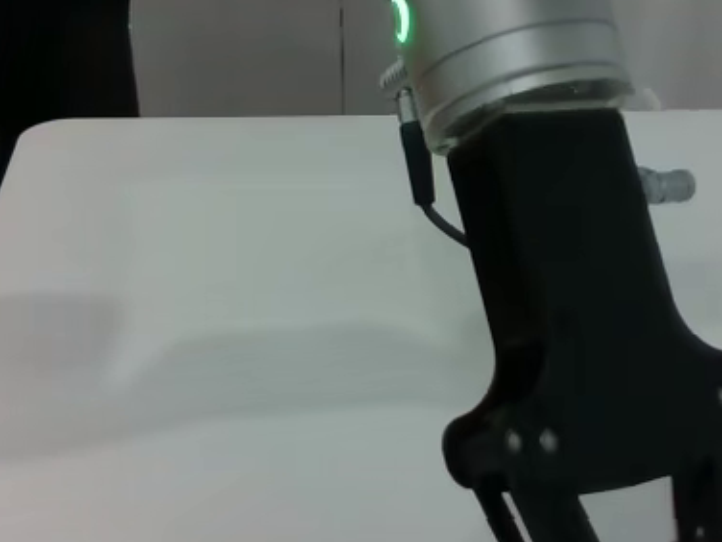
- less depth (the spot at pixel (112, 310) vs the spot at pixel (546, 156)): The spot at pixel (546, 156).
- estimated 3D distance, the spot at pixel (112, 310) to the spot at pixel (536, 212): 275 mm.
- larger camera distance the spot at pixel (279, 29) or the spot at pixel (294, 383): The spot at pixel (279, 29).
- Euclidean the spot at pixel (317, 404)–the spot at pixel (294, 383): 18 mm.
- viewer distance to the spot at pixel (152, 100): 1870 mm.
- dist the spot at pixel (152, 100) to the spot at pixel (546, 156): 1624 mm.
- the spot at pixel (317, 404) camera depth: 471 mm.
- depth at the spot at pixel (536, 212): 306 mm.
